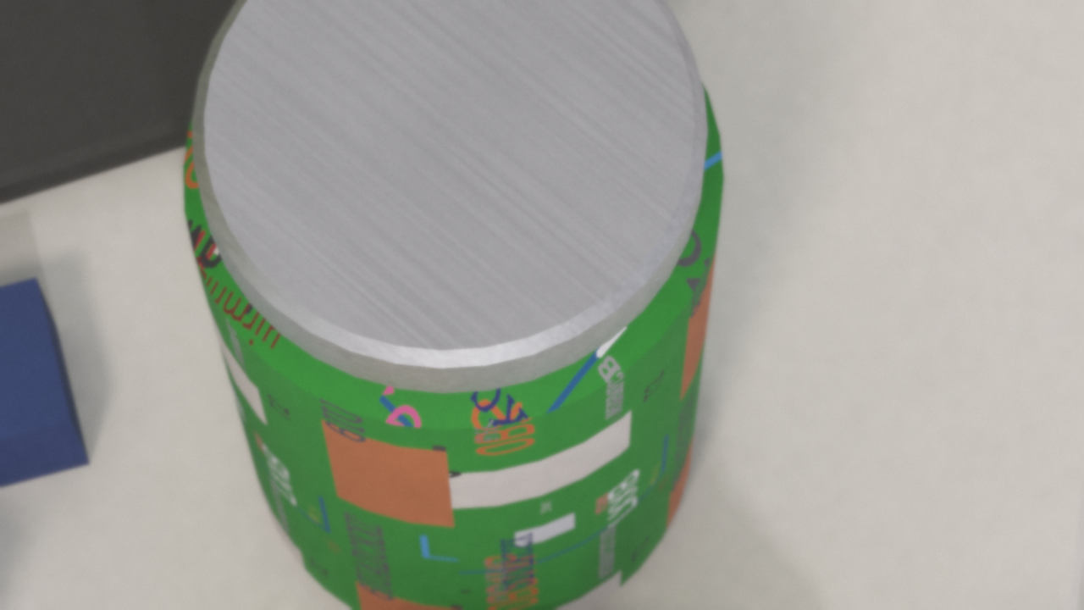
the jar at [460, 285] vs the spot at [90, 429] closest ... The jar at [460, 285]
distance from camera to the spot at [628, 141] ... 477 mm
the spot at [704, 166]–the spot at [13, 333] distance ... 164 mm
the spot at [500, 540] depth ... 538 mm
estimated depth of the spot at [832, 146] ... 640 mm
